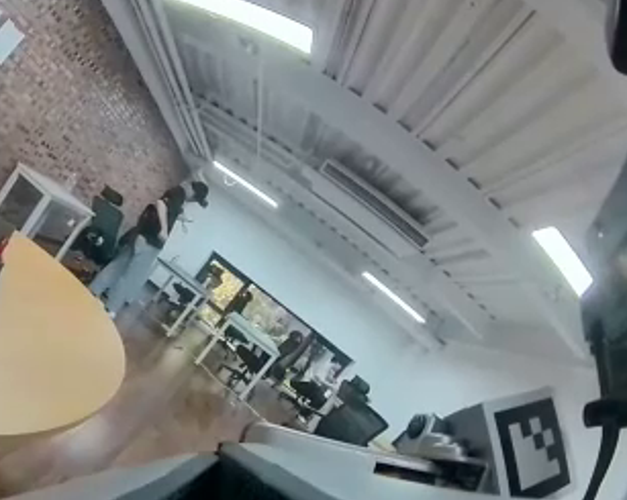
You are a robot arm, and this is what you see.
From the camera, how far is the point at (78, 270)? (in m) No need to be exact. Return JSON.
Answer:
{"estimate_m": 2.83}
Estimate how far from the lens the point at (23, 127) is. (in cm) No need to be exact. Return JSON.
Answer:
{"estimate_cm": 183}
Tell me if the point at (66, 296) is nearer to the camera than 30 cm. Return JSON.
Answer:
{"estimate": false}
